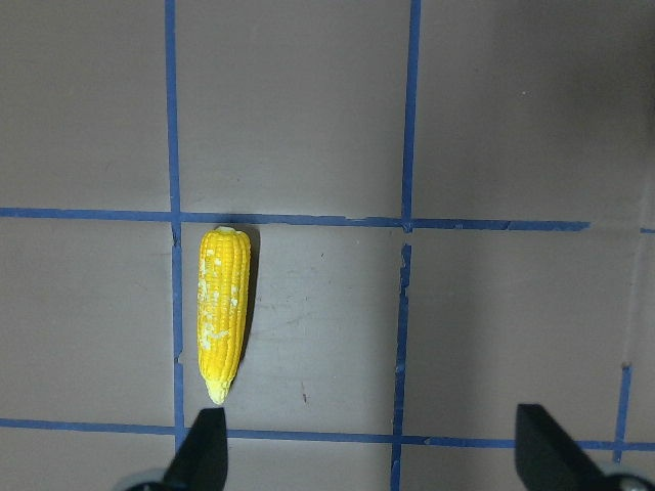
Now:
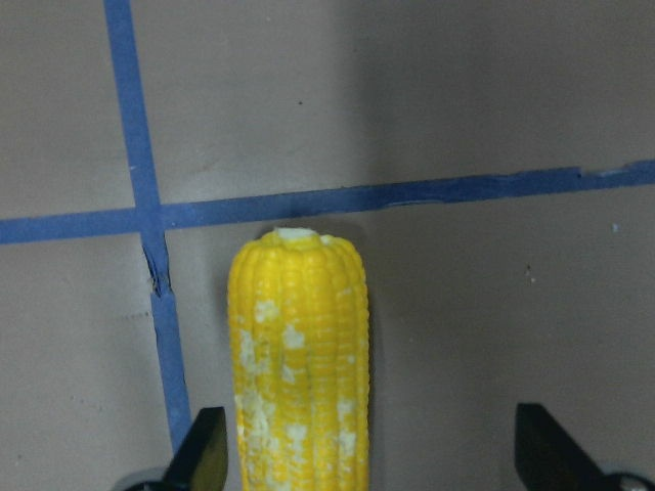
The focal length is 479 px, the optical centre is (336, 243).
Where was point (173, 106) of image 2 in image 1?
[190, 175]
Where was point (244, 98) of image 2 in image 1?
[217, 175]
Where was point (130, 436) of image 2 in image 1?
[156, 304]
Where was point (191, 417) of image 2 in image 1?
[182, 299]
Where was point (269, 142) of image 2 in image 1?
[225, 192]
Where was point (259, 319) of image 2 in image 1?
[207, 255]
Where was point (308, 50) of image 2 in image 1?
[243, 160]
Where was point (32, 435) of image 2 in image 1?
[116, 298]
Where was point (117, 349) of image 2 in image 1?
[156, 266]
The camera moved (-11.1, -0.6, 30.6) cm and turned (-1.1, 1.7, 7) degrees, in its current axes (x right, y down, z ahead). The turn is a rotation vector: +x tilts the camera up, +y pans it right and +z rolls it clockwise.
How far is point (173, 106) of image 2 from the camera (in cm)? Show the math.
Match in image 1: (190, 175)
Lens distortion: small
Without the rotation = (190, 175) rotated by (1.1, -1.7, -7) degrees = (166, 184)
Parallax in y = 184 − 106 = 78 px
Pixels from centre = 184 − 243 = -59 px
Depth = (focal length × move down − pixels from centre × move ahead) / parallax = (479 × (-0.6) − (-59) × 30.6) / 78 = (-287.4 − (-1805.4)) / 78 = 1518 / 78 = 19.5 cm
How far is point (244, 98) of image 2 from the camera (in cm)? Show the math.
Match in image 1: (217, 175)
Lens distortion: small
Without the rotation = (217, 175) rotated by (1.1, -1.7, -7) degrees = (193, 181)
Parallax in y = 181 − 98 = 83 px
Pixels from centre = 181 − 243 = -62 px
Depth = (focal length × move down − pixels from centre × move ahead) / parallax = (479 × (-0.6) − (-62) × 30.6) / 83 = (-287.4 − (-1897.2)) / 83 = 1609.8 / 83 = 19.4 cm
